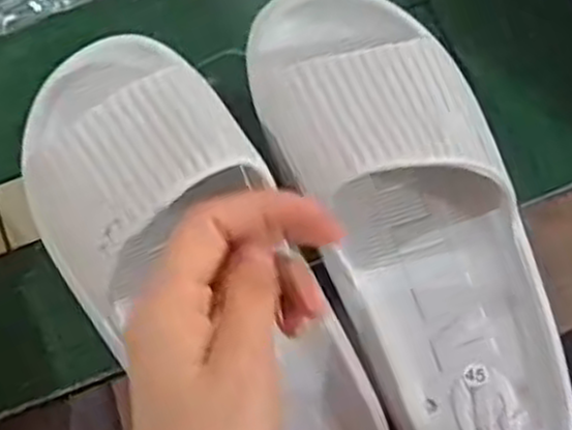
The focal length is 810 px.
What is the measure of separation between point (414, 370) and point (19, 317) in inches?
8.17

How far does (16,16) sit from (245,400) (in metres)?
0.316

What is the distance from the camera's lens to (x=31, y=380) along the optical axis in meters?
0.421

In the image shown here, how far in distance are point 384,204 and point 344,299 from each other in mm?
54

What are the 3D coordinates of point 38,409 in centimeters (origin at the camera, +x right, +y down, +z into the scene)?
(-12.6, 9.9, 41.8)

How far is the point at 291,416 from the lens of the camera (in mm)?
391

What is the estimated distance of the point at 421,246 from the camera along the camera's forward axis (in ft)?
1.385

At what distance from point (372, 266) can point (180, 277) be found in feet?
0.517

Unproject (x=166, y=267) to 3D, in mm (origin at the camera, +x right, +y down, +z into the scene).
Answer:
(-41, 18, 283)

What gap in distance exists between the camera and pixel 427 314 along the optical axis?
411mm

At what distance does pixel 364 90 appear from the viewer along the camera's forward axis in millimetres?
413

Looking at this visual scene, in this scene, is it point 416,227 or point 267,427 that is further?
point 416,227

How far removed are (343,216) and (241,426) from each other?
16.9 cm

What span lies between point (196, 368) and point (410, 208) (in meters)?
0.191

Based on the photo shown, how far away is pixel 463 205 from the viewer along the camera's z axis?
1.403 ft

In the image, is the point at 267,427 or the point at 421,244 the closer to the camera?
the point at 267,427

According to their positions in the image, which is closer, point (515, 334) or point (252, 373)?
point (252, 373)

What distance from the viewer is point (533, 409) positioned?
1.305ft

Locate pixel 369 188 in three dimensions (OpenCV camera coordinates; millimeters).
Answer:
(44, -14, 428)

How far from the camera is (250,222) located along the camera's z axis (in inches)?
11.65

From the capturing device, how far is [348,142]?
40.0 centimetres
